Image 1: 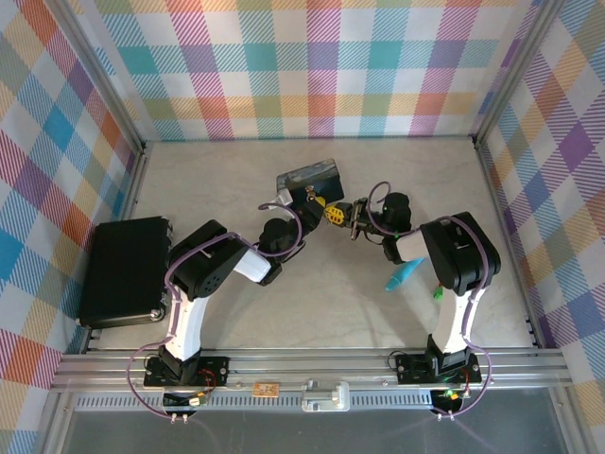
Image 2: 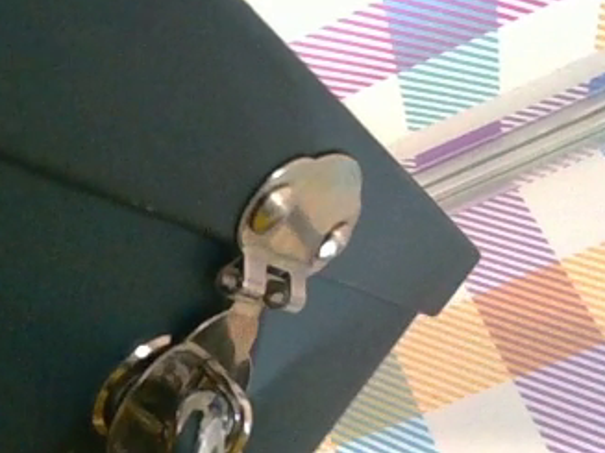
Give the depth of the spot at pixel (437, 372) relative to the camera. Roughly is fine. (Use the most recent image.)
About 69 centimeters
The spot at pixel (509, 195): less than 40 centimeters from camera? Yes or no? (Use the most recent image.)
No
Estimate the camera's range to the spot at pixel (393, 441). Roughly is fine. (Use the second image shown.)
About 67 centimeters
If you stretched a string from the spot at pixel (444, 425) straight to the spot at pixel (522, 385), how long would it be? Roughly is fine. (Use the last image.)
About 8 centimeters
